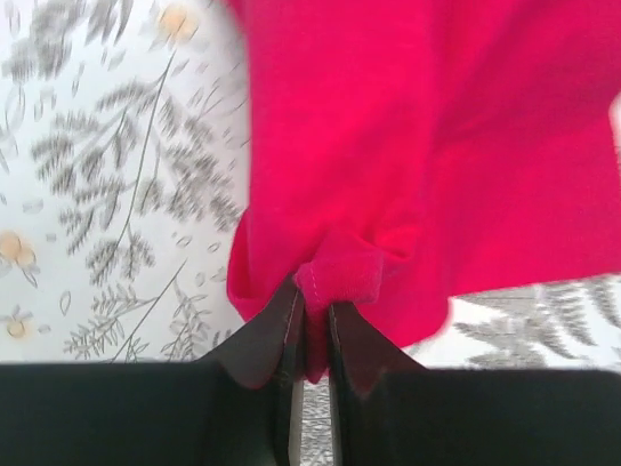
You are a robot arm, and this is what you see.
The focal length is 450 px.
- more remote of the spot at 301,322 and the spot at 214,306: spot at 214,306
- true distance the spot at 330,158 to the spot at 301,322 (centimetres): 8.8
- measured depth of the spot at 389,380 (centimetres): 3.9
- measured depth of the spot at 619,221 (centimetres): 22.4
